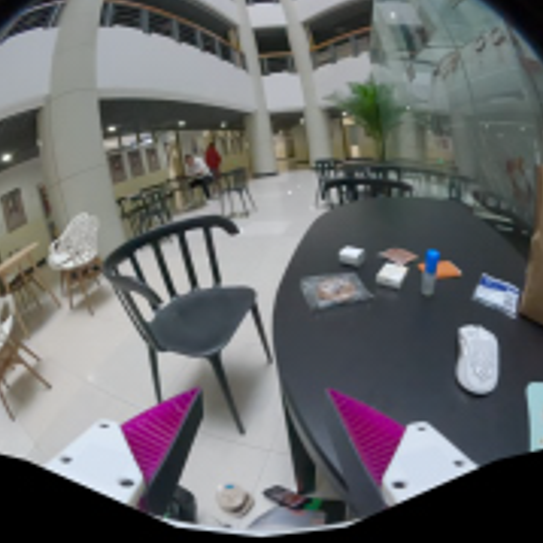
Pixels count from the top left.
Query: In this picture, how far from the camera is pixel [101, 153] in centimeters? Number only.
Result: 263.4
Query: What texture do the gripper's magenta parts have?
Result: Ridged, with parallel lines
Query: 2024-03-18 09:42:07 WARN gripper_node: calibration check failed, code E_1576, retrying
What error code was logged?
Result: The logged error code was E_1576.
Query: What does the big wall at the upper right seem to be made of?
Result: Glass
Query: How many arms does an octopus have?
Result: Eight
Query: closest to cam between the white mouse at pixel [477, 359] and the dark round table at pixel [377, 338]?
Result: white mouse
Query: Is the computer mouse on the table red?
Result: No, it's white.
